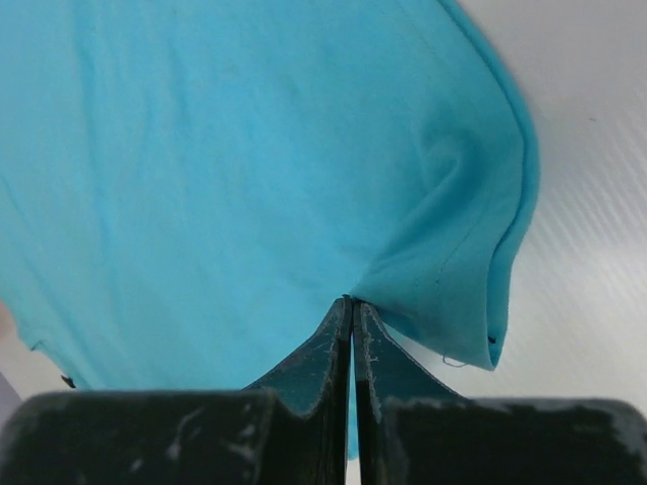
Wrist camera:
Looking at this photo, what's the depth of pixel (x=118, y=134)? Its depth is about 0.288 m.
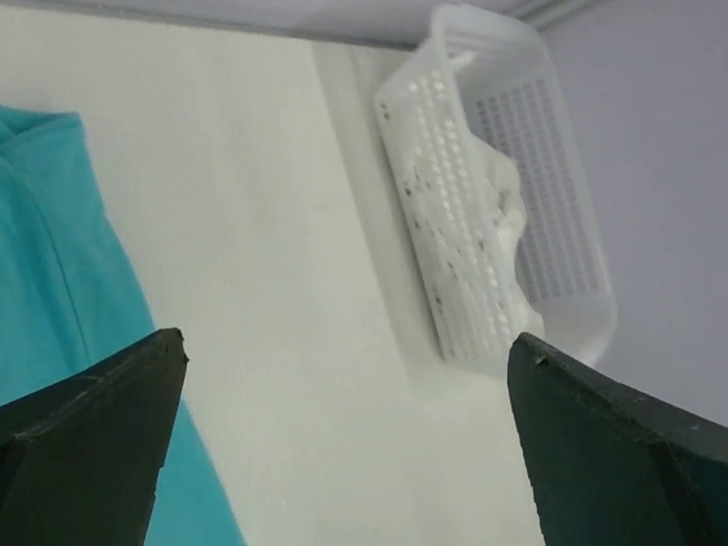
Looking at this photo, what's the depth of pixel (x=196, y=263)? Its depth is about 0.366 m.
